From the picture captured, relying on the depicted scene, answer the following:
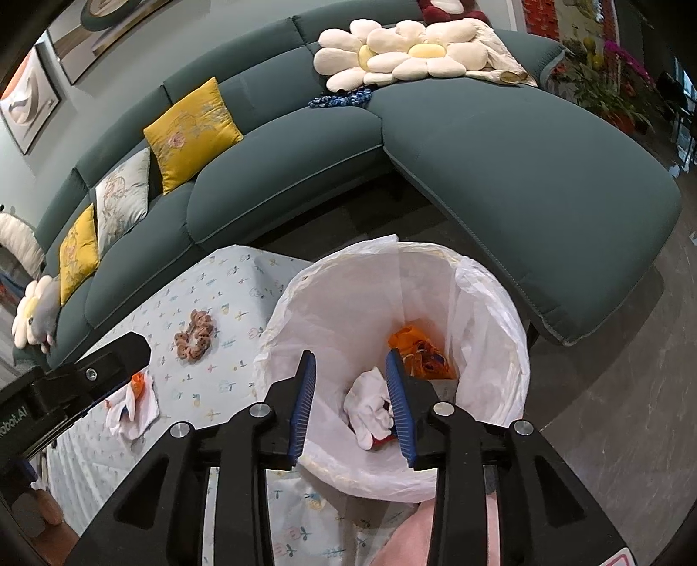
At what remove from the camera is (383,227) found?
982 mm

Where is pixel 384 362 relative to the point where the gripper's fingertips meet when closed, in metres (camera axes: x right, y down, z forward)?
(0.054, 0.076, 0.298)

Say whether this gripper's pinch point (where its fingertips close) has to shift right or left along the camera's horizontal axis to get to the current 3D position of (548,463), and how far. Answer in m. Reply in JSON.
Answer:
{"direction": "right", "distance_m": 0.054}

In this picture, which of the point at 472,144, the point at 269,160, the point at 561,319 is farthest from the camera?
the point at 269,160

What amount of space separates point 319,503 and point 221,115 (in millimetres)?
1237

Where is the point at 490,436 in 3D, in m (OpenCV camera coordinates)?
(0.045, 0.046, 0.069)

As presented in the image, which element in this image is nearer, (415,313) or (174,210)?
(415,313)

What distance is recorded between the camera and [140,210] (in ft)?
2.74

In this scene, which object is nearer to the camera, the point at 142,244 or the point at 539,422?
the point at 539,422

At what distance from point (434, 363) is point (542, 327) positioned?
0.20 m

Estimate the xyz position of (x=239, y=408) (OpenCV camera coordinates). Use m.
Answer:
(-0.123, 0.128, 0.264)

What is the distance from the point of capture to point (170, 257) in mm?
752

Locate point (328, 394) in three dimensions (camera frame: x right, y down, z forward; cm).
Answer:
(-2.9, 13.6, 34.5)

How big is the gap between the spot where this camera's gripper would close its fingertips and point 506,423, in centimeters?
13.7

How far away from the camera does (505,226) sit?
394mm

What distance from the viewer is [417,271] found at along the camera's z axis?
1.013 feet

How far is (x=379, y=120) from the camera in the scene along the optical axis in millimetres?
716

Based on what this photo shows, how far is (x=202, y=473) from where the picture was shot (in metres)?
0.06

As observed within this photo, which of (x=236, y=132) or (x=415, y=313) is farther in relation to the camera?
(x=236, y=132)

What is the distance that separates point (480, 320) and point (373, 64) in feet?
3.81

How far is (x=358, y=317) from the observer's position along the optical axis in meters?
0.37

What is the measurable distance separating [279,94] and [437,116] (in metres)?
0.77

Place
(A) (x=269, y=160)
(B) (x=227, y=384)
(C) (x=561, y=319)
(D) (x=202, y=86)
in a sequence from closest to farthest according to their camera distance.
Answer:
(B) (x=227, y=384)
(C) (x=561, y=319)
(A) (x=269, y=160)
(D) (x=202, y=86)

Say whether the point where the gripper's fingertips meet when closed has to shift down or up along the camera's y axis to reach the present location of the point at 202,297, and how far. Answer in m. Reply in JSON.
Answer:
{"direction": "up", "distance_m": 0.030}

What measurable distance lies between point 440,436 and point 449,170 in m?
0.54

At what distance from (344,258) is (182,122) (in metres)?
1.10

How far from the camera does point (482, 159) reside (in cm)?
45.2
